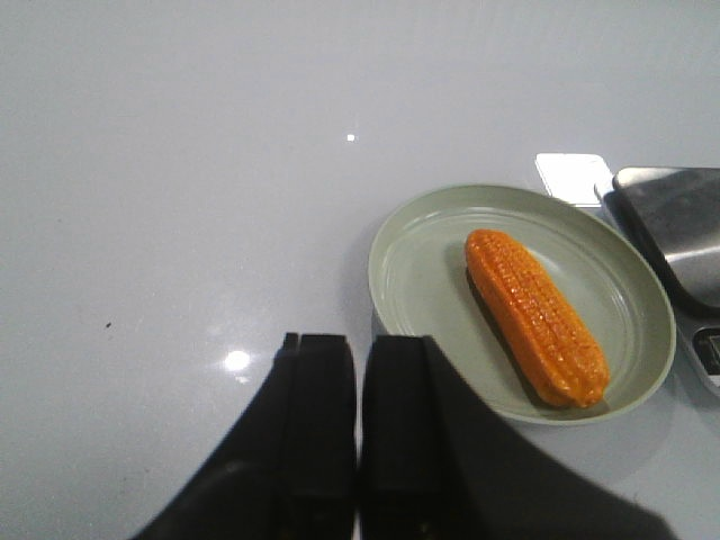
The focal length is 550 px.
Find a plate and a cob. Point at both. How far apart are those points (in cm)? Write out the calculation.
Plate: at (421, 291), depth ~ 37.4 cm
Cob: at (558, 354), depth ~ 31.2 cm
Difference across the image ~ 7.6 cm
Depth difference = 37.4 - 31.2 = 6.2 cm
Total distance = sqrt(difference across the image**2 + depth difference**2) = sqrt(7.6**2 + 6.2**2) = 9.8 cm
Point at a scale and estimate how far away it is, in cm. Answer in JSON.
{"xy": [666, 208], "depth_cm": 41.2}
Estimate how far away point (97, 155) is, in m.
0.455
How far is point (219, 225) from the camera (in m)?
0.413
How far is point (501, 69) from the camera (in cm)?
61.3
